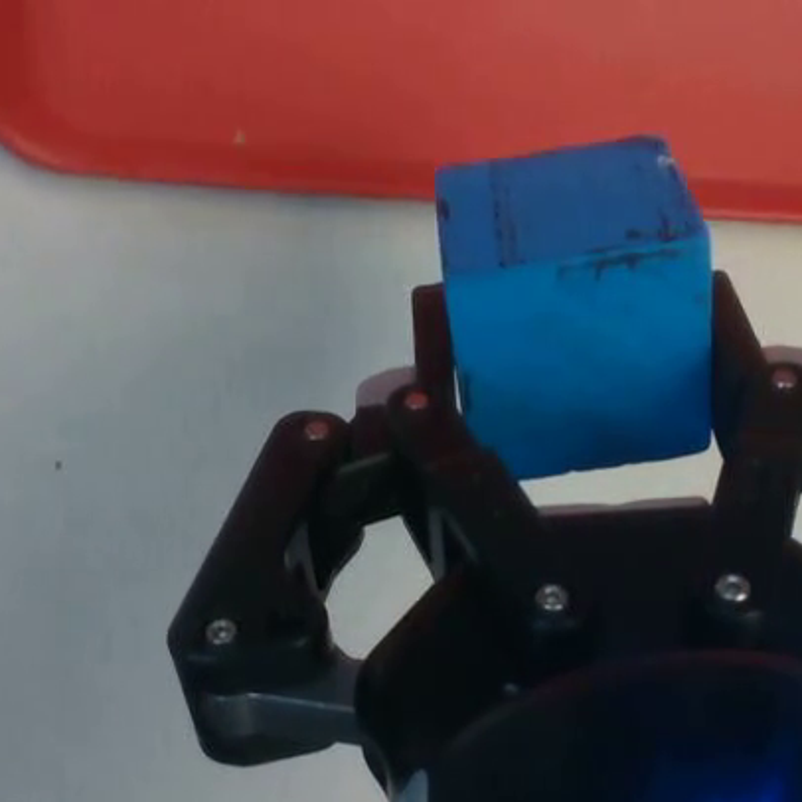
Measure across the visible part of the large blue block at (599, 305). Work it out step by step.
Actual span ≈ 4.2 cm
Endpoints: (450, 327), (713, 290)
Span in the image = √((713 − 450)² + (327 − 290)²) = 266 px
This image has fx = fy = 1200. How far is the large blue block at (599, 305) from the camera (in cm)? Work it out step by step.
Depth = focal length × actual span / span in the image = 1200 × 4.2 / 266 = 18.9 cm
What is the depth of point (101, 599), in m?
0.427
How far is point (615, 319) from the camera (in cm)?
19.4
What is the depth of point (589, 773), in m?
0.111
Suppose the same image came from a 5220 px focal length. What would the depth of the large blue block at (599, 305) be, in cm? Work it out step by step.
Depth = focal length × actual span / span in the image = 5220 × 4.2 / 266 = 82.4 cm
